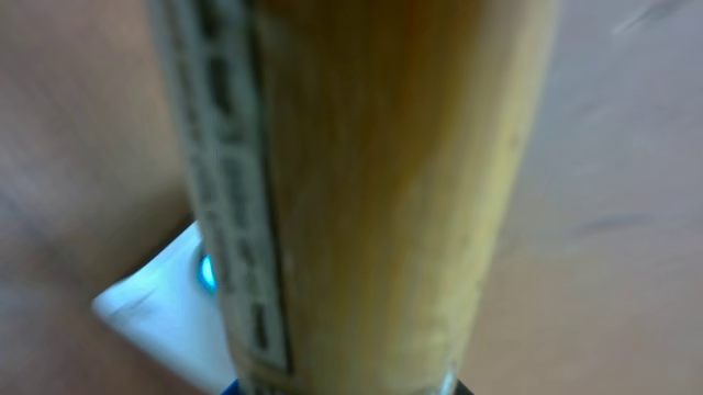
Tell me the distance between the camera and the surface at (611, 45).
6in.
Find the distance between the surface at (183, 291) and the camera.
6in.
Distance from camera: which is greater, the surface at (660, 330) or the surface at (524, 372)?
The surface at (524, 372).
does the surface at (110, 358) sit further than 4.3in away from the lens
Yes.
